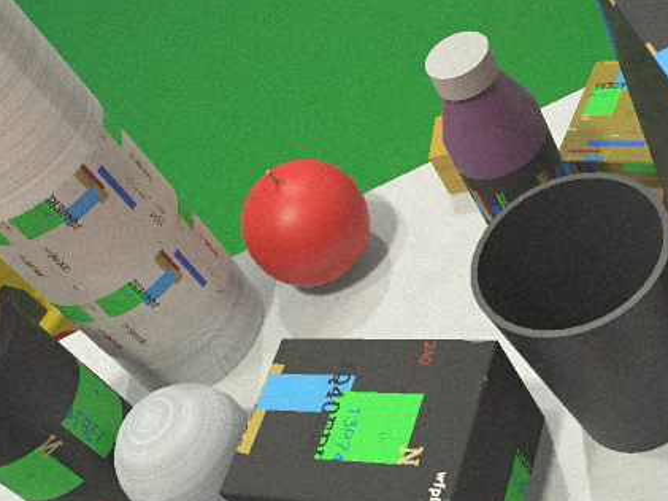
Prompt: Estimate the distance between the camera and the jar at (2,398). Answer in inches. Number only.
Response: 19.9

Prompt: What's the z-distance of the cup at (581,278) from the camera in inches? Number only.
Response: 18.3

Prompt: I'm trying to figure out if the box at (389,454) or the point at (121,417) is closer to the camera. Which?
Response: box at (389,454)

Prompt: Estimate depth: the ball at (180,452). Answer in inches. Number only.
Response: 19.9

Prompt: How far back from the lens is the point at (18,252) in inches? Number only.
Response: 21.1

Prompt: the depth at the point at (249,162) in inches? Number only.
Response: 94.3

